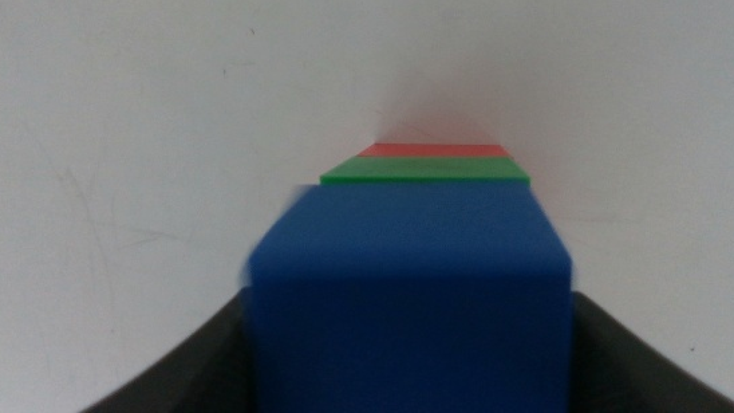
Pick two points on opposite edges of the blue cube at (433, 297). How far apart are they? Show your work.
Real size ≈ 5.2 cm
Opposite edges: (248, 297), (569, 297)
Size in the image = 569 - 248 = 321 px
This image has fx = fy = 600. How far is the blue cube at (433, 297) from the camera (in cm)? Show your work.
Depth = focal length × real size / size in the image = 600 × 5.2 / 321 = 9.7 cm
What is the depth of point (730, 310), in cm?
23.7
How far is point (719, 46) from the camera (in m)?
0.229
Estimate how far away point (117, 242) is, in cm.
25.2
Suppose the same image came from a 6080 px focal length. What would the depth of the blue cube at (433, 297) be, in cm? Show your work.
Depth = focal length × real size / size in the image = 6080 × 5.2 / 321 = 98.5 cm
